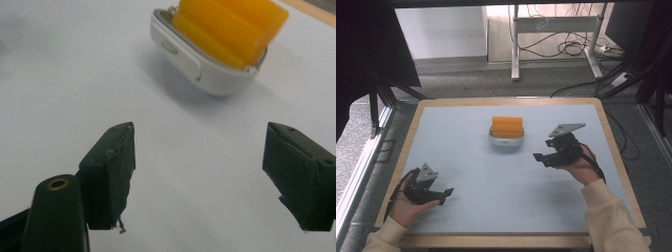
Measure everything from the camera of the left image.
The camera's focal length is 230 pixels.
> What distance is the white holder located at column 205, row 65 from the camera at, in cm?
Looks like 20.4 cm.
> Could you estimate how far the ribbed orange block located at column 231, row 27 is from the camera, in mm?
It's roughly 205 mm from the lens.
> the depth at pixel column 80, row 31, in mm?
Pixel column 80, row 31 sits about 324 mm away.
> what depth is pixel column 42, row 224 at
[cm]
5.4 cm, roughly.
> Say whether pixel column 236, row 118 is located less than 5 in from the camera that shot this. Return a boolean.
False
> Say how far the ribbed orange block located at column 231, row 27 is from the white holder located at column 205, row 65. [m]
About 0.044 m apart.
